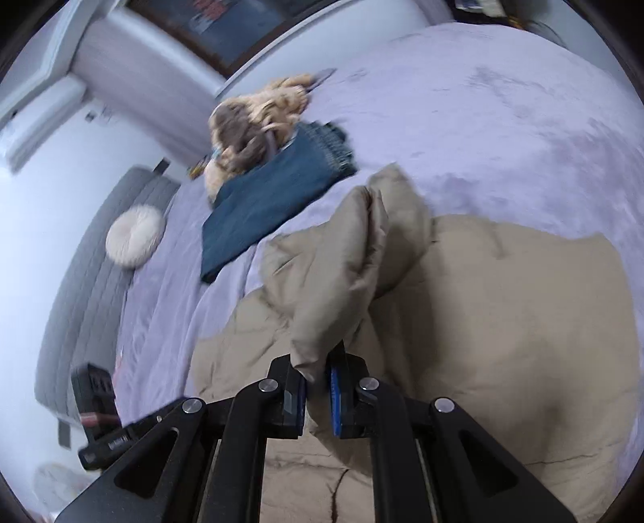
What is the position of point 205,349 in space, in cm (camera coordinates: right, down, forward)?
(-17.4, 11.7, 35.7)

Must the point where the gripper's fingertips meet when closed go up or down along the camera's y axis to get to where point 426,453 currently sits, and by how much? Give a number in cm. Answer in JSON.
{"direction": "down", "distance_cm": 1.9}

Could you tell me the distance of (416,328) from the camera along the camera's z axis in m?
0.174

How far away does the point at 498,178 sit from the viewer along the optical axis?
200mm

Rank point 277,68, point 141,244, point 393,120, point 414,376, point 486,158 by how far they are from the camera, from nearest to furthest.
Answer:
point 414,376 < point 486,158 < point 393,120 < point 141,244 < point 277,68

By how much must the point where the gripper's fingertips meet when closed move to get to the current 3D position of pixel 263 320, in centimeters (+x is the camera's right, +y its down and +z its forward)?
(-6.8, 2.2, 18.7)

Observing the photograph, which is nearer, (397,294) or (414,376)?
(414,376)

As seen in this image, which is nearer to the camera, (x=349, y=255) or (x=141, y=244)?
(x=349, y=255)

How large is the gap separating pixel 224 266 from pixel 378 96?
551mm

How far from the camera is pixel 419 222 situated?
0.635 feet

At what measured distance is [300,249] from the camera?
30.5cm

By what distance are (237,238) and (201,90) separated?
158.2cm

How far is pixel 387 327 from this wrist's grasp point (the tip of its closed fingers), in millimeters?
82

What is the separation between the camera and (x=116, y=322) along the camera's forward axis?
952 millimetres

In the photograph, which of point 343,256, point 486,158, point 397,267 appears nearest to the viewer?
point 343,256

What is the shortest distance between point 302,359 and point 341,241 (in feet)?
0.172

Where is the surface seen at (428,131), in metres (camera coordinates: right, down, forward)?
(0.186, -0.237, 0.328)

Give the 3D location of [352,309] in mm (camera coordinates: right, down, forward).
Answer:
(15, 14, 100)

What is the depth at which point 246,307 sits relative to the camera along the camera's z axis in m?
0.348

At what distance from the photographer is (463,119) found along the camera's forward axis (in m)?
0.290

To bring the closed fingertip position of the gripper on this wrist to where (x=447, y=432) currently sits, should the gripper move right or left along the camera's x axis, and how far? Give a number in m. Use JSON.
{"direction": "right", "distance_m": 0.037}

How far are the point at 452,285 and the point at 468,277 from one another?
0.014m

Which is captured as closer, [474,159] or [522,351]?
[522,351]

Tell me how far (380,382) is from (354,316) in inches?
1.21

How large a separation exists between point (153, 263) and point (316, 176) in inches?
38.49

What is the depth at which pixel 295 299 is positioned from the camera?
269 millimetres

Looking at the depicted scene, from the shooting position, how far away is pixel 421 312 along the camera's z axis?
17.6 cm
